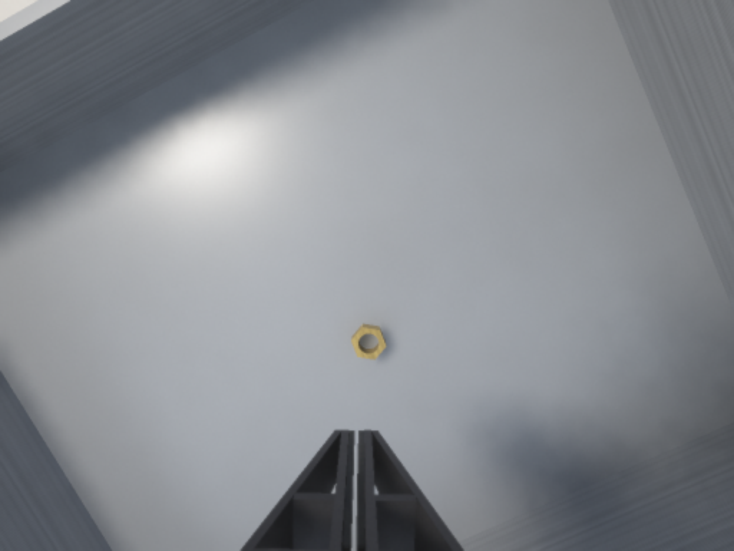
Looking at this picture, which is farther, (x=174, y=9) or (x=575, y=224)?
(x=575, y=224)

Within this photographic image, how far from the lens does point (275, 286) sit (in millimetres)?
188

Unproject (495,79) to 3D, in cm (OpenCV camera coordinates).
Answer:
(5.1, -7.7, 17.6)

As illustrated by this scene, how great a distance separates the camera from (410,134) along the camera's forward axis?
0.179 metres

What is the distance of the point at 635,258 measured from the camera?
184 millimetres

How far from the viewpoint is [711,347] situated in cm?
18.9

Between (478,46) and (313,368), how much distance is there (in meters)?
0.147

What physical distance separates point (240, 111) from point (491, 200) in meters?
0.108

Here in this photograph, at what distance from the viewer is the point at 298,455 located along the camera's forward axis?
7.81 inches

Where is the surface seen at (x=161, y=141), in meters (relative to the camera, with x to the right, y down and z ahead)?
(-0.084, -0.055, 0.181)

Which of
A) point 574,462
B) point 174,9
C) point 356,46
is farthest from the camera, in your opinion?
point 574,462

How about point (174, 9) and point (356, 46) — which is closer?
point (174, 9)

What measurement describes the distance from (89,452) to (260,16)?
19.9 cm

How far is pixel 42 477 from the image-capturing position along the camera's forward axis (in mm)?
191

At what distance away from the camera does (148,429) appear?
0.650ft

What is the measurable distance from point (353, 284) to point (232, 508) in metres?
0.117

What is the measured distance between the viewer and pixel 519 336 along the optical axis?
19.0 cm
